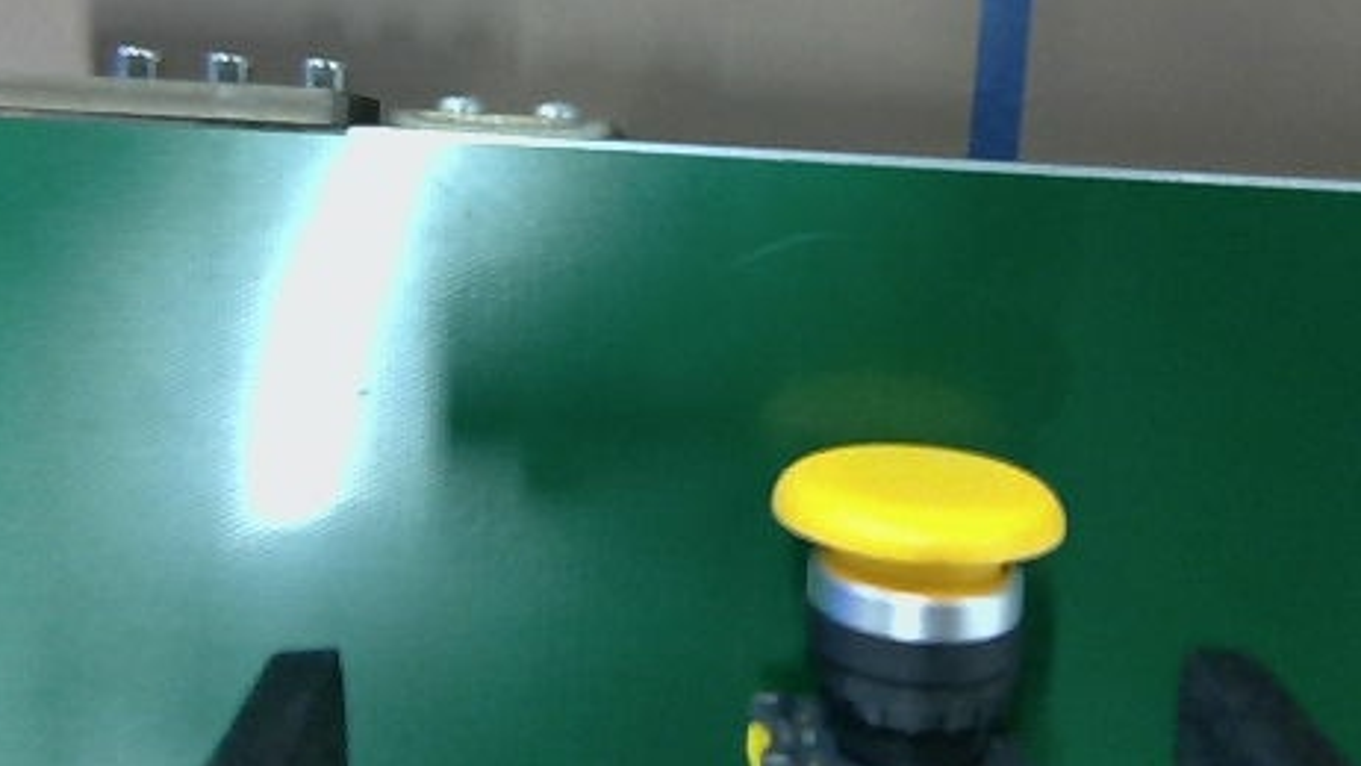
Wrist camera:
length the yellow button near <917, 519> please
Tell me briefly.
Answer: Around 0.043 m, longest side.
What's the camera's distance to the yellow button near <917, 519>? Tell me briefly.
Answer: About 0.197 m.
Not the length, the width: how wide is the yellow button near <917, 519>? Answer in a sentence.
Answer: I'd say 0.021 m.
